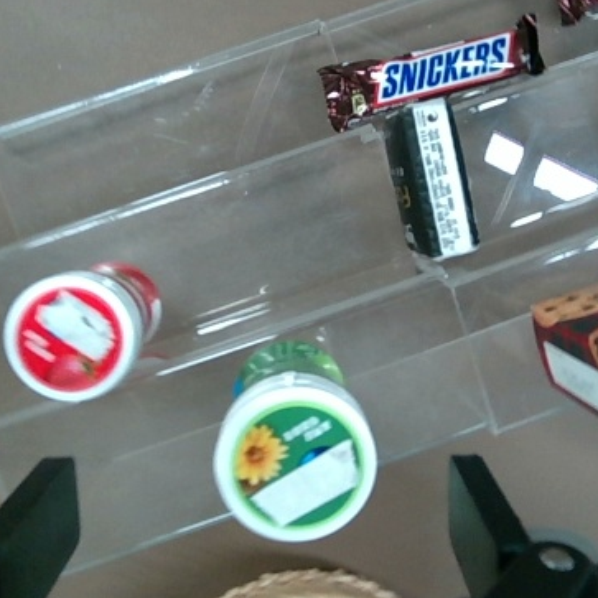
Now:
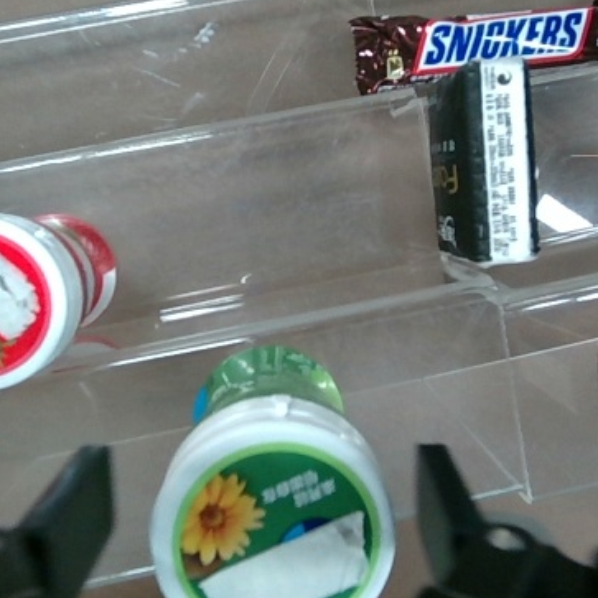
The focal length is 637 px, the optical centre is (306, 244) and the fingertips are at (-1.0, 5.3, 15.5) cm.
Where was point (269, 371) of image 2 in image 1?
[283, 359]
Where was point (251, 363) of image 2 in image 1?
[270, 354]
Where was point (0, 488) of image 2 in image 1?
[102, 470]
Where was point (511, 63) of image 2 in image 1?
[437, 103]
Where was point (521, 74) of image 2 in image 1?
[445, 112]
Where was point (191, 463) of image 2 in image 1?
[235, 422]
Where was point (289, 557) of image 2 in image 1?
[306, 474]
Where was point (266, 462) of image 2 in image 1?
[284, 414]
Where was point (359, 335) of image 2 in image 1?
[350, 324]
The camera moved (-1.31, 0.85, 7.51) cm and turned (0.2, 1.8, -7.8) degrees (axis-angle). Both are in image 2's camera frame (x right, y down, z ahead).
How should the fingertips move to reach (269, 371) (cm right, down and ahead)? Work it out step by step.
Match in image 1: (283, 359)
Lens distortion: small, but the shift is too small to rely on once the turn is undone
Depth ≈ 19.4 cm
Right of the camera = (x - centre x) × depth / focal length = (269 - 306) × 19.4 / 637 = -1.1 cm
Down from the camera = (y - centre y) × depth / focal length = (371 - 244) × 19.4 / 637 = 3.9 cm
From the fingertips = (right, down, depth) - fingertips = (-1.1, 3.9, 19.4) - (-1.0, 5.3, 15.5) = (-0.1, -1.4, 3.9) cm
Would closing now pinch that exact spot? no
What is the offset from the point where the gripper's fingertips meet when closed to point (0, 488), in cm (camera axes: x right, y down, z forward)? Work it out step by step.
Match in image 1: (102, 470)
Lens distortion: small
Without the rotation = (102, 470) rotated by (-0.2, -1.8, 7.8) degrees = (50, 444)
Shift in x = 50 - 0 = 50 px
Pixels from centre = 50 - 306 = -256 px
Depth = (focal length × move right - pixels from centre × move ahead) / shift = (637 × (-1.31) - (-256) × 7.51) / 50 = (-834.47 - (-1922.56)) / 50 = 1088.09 / 50 = 21.8 cm
Right of the camera = (x - centre x) × depth / focal length = (0 - 306) × 21.8 / 637 = -10.5 cm
Down from the camera = (y - centre y) × depth / focal length = (488 - 244) × 21.8 / 637 = 8.4 cm
From the fingertips = (right, down, depth) - fingertips = (-10.5, 8.4, 21.8) - (-1.0, 5.3, 15.5) = (-9.5, 3.1, 6.3) cm
Would closing now pinch that exact spot? no
